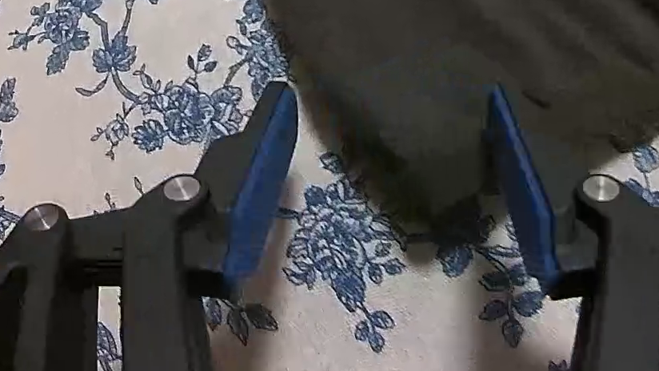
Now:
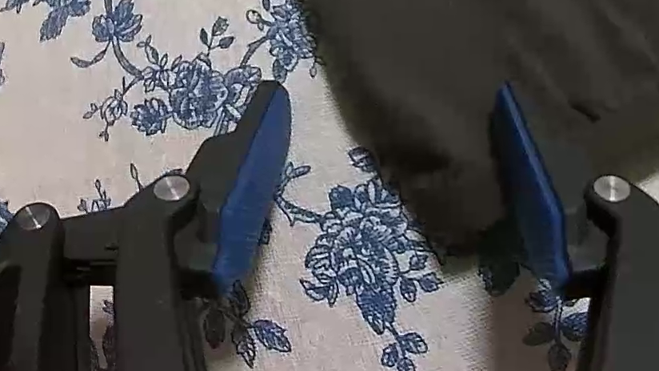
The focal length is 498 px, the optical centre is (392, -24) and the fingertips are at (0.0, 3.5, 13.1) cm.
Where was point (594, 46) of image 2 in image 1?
[541, 43]
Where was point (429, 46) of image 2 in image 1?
[386, 60]
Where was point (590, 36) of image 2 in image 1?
[537, 35]
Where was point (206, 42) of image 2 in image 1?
[193, 68]
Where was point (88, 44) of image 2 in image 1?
[90, 75]
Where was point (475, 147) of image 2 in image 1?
[441, 147]
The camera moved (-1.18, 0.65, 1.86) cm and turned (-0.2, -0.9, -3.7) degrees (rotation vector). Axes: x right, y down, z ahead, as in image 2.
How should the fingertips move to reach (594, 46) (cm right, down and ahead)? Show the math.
Match in image 1: (541, 43)
Lens distortion: too large to triangulate
Depth by eye ≈ 14.4 cm
Right of the camera ≈ 6.3 cm
Down from the camera ≈ 2.2 cm
From the fingertips = (right, down, depth) − fingertips = (6.3, 2.2, 14.4) − (0.0, 3.5, 13.1) = (6.3, -1.3, 1.3) cm
Is that point where the fingertips would close? no
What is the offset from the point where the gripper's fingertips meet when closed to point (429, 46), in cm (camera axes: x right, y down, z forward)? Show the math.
Match in image 1: (386, 60)
Lens distortion: small
With the camera's turn undone = (386, 60) rotated by (0.2, 0.9, 3.7) degrees = (388, 58)
Shift in x = 388 − 429 = -41 px
Pixels from centre = 388 − 392 = -4 px
Depth = (focal length × move right − pixels from centre × move ahead) ÷ shift = (498 × (-1.18) − (-4) × 1.86) ÷ (-41) = (-587.64 − (-7.44)) ÷ (-41) = -580.2 ÷ (-41) = 14.2 cm
Right of the camera = (x − centre x) × depth ÷ focal length = (429 − 392) × 14.2 ÷ 498 = 1.1 cm
Down from the camera = (y − centre y) × depth ÷ focal length = (46 − (-24)) × 14.2 ÷ 498 = 2.0 cm
From the fingertips = (right, down, depth) − fingertips = (1.1, 2.0, 14.2) − (0.0, 3.5, 13.1) = (1.1, -1.5, 1.1) cm
Is that point where the fingertips would close? maybe
